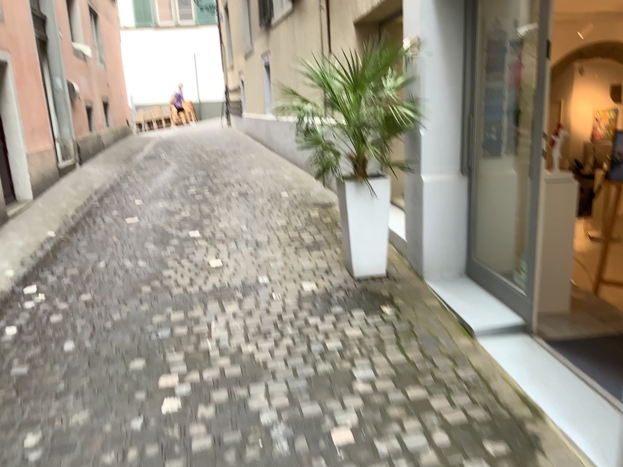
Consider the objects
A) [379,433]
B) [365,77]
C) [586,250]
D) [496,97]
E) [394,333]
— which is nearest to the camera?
[379,433]

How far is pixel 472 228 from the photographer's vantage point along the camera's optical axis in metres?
3.60

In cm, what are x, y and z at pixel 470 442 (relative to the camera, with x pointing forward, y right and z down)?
(198, 63, 80)

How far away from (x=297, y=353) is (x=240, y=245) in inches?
70.5

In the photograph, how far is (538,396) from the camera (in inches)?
86.6

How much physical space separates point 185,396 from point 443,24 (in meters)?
2.67

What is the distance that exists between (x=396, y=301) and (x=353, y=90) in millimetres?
1354

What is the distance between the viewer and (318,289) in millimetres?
3465

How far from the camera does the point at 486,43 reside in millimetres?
3355

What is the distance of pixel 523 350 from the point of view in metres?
2.62

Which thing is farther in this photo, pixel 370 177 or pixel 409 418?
pixel 370 177

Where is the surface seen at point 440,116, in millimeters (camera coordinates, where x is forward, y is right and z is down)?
(3389, 881, -768)

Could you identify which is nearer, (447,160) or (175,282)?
(447,160)

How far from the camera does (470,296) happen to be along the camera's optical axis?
3.25 meters

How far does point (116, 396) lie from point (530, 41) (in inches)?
120

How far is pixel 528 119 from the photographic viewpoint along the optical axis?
11.0 ft

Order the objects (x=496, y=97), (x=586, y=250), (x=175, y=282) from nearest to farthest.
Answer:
(x=496, y=97)
(x=175, y=282)
(x=586, y=250)

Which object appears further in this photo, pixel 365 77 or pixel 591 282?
pixel 591 282

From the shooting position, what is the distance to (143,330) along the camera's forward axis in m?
3.03

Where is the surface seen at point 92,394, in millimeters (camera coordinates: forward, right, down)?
(2455, -1016, 763)

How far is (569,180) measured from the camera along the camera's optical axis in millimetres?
2947

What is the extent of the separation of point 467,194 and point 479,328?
3.38 ft

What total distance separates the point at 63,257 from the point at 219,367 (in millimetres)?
2412
